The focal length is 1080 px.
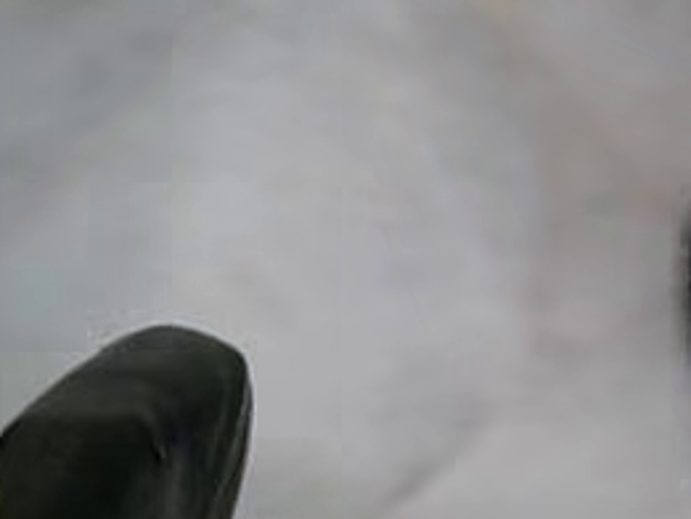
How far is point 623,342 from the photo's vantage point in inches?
22.90

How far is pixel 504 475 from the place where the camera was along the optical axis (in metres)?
0.60

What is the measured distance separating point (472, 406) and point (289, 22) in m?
0.23

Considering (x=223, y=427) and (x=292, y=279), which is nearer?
(x=223, y=427)

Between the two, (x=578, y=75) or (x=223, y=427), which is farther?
(x=578, y=75)

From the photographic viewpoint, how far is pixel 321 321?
0.61 metres

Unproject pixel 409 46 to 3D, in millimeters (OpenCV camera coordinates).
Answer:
(36, -116, 600)

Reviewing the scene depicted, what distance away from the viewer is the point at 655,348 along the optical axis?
57.8cm

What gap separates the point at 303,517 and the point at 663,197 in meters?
0.27

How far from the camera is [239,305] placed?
621 millimetres

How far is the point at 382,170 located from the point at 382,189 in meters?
0.01

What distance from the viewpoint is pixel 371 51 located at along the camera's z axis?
0.60m

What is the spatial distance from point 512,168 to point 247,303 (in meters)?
0.17

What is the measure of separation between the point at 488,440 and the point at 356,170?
167mm

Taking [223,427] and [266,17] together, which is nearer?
[223,427]

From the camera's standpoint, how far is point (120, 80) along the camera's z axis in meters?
0.63

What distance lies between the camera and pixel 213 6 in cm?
61.7

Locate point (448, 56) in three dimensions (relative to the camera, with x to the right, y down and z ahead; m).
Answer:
(0.057, -0.110, 0.596)

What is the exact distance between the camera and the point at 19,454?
0.248 feet

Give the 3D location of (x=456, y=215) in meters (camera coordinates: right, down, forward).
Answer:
(0.062, -0.024, 0.598)

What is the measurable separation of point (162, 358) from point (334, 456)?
53.0 centimetres
